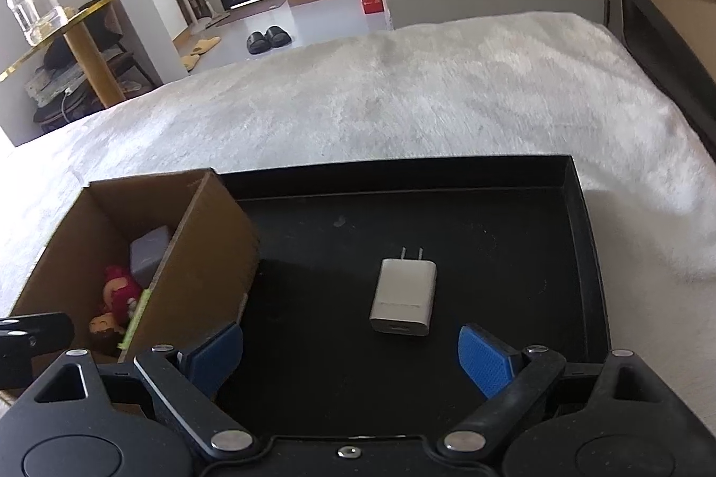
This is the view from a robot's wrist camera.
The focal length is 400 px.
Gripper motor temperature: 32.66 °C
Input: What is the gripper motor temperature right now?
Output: 32.66 °C
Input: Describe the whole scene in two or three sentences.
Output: A black tray sits on a fluffy white blanket, with a white charger in it and an open cardboard box of small items at its left side. A black gripper with blue pads reaches in from the bottom of the view. In the background there are shoes on the floor and a small table with a wooden leg.
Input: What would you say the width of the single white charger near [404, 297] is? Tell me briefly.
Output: Probably around 37 mm.
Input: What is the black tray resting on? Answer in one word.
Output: Blanket
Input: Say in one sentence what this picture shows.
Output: A gripper with blue pads is positioned over a black tray holding a white plug-in charger, beside an open cardboard box with small items inside.
